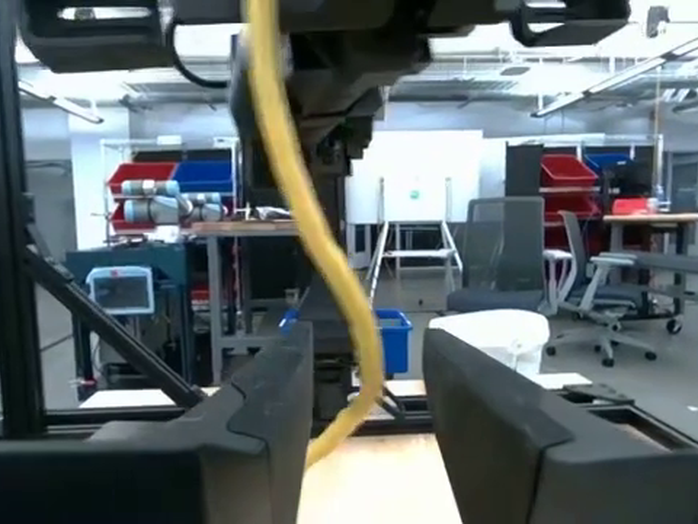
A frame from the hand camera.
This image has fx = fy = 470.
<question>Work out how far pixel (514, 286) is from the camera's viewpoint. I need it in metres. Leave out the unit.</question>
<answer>2.819</answer>
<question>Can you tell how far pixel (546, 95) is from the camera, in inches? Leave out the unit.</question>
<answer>201.7</answer>
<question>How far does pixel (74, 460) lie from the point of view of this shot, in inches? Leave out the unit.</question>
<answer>1.3</answer>
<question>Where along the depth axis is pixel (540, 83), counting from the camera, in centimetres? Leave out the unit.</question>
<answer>508.4</answer>
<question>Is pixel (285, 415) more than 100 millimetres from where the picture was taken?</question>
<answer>No.</answer>
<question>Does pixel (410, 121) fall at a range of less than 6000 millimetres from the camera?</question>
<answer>Yes.</answer>
